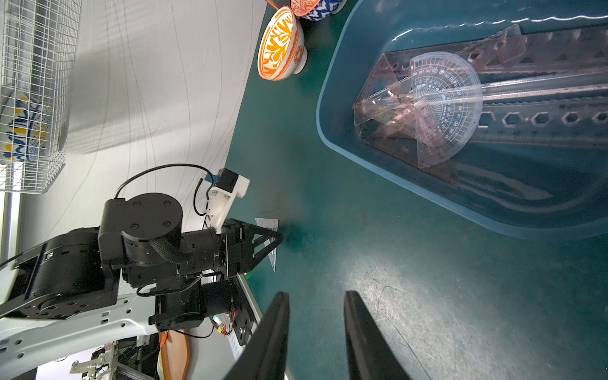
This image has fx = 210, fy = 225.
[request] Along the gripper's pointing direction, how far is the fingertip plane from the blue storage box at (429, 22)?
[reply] 207 mm ahead.
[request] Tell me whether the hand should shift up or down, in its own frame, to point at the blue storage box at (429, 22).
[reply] It's up in the gripper's frame.
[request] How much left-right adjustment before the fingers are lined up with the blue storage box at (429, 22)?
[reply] 123 mm right, more or less.
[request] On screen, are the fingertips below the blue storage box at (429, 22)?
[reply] Yes.
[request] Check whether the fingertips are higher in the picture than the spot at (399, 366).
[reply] Yes.
